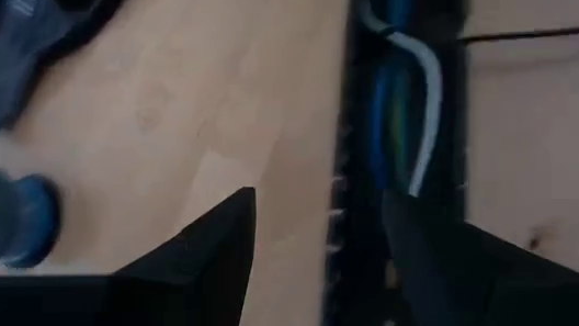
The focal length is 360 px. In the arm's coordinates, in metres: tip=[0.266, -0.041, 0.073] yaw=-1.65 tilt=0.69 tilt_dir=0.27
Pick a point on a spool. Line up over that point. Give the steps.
Spool: pixel (1, 218)
Going straight down, the gripper lands at: (351, 222)
Offset right in the picture ≈ -0.219 m
Offset up in the picture ≈ 0.006 m
Picture right, in the arm's axes = (cos(yaw), sin(yaw)) = (cos(-1.65), sin(-1.65)) = (-0.079, -0.997)
Picture up, in the arm's axes = (-sin(yaw), cos(yaw)) = (0.997, -0.079)
Move = offset right · picture right + offset up · picture up = -0.219 · (-0.079, -0.997) + 0.006 · (0.997, -0.079) = (0.023, 0.218) m
Goal = tip + move = (0.266, -0.041) + (0.023, 0.218) = (0.289, 0.177) m
Distance to move = √(0.023² + 0.218²) = 0.219 m
Lined up already (within 0.02 m)? 0.219 ≥ 0.02, so no
